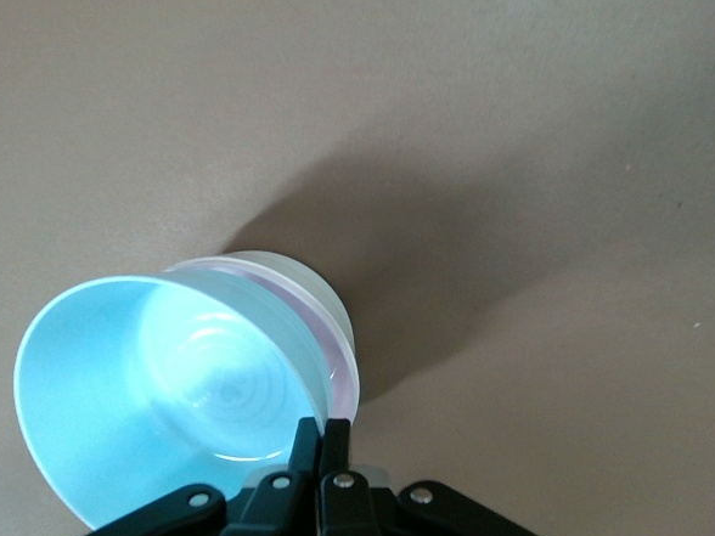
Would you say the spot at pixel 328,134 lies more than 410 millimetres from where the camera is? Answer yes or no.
no
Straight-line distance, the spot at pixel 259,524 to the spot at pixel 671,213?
204 millimetres
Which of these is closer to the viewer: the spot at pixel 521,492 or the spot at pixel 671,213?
the spot at pixel 671,213
